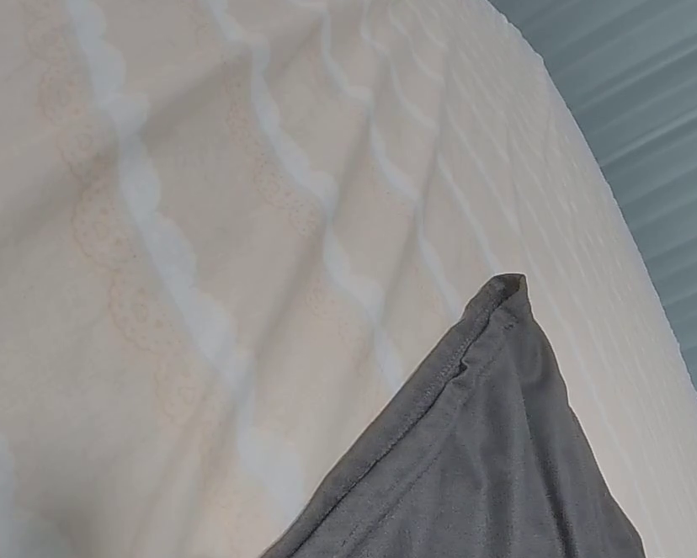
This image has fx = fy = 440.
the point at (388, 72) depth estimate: 31.9 cm
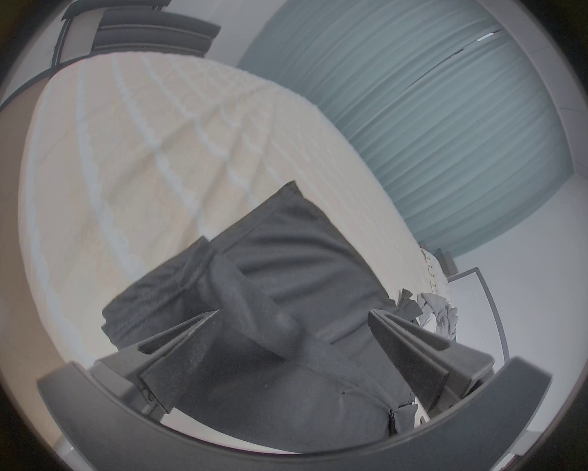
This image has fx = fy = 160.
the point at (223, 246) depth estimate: 14.2 cm
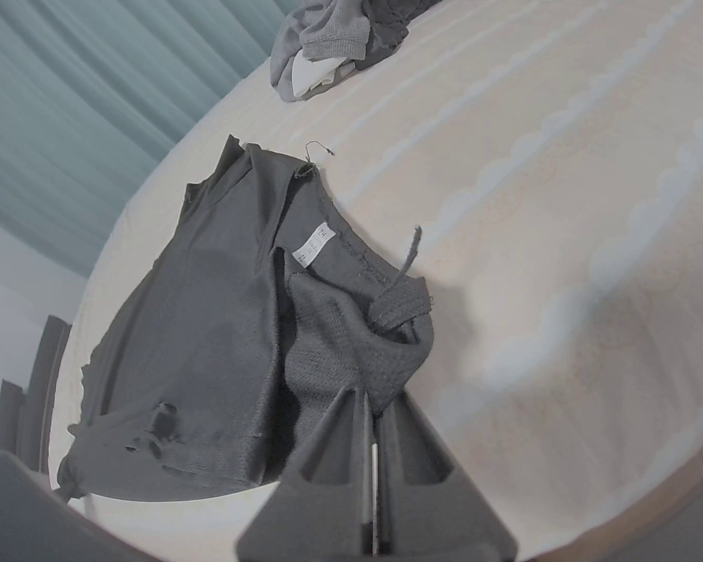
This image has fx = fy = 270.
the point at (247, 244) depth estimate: 22.3 cm
